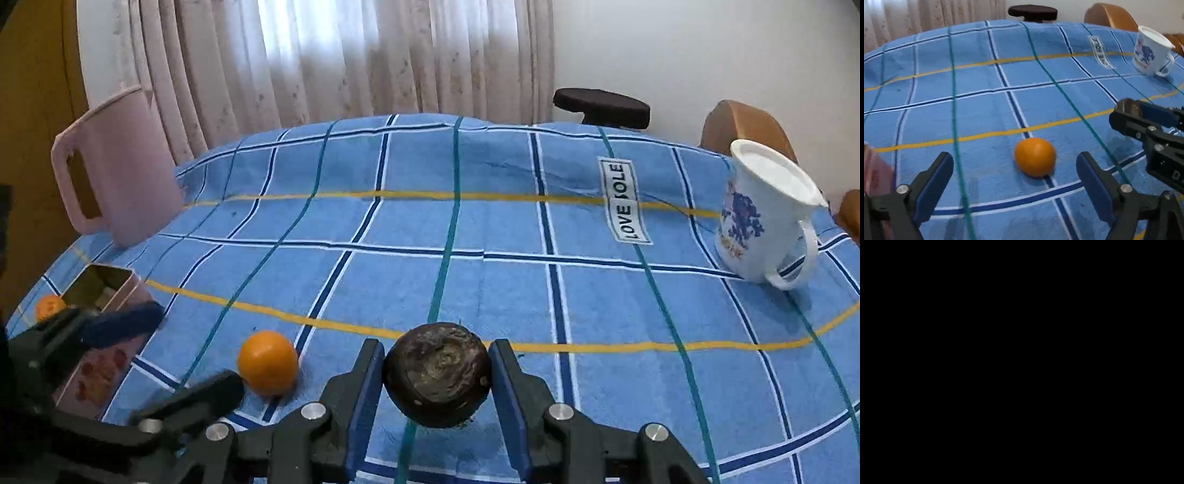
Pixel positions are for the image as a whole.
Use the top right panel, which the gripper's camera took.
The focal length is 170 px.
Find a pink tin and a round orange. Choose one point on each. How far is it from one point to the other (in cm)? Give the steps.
Pink tin: at (878, 168), depth ~ 11.4 cm
Round orange: at (1035, 161), depth ~ 13.5 cm
Offset across the image ~ 14.7 cm
Depth offset = 13.5 - 11.4 = 2.1 cm
Distance = sqrt(offset across the image**2 + depth offset**2) = sqrt(14.7**2 + 2.1**2) = 14.8 cm
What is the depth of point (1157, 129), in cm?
8.9
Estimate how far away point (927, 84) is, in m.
0.26
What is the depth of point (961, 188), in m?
0.14
